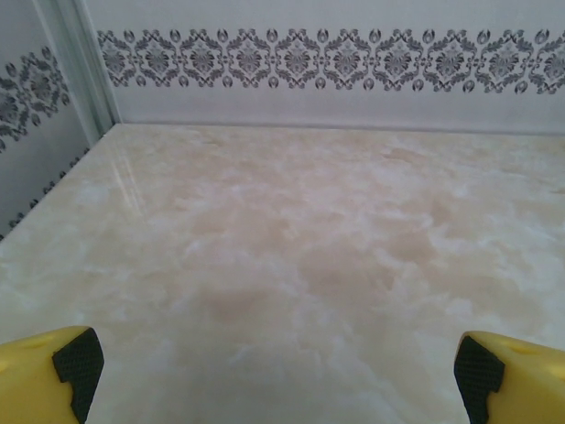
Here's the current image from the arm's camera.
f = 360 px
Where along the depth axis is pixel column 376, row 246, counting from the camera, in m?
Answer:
0.29 m.
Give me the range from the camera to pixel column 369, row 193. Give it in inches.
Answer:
14 in.
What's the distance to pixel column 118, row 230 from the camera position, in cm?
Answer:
32 cm.
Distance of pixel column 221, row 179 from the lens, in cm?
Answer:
37 cm.
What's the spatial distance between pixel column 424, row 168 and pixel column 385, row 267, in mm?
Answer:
152 mm.
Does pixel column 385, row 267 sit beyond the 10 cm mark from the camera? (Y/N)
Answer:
Y.
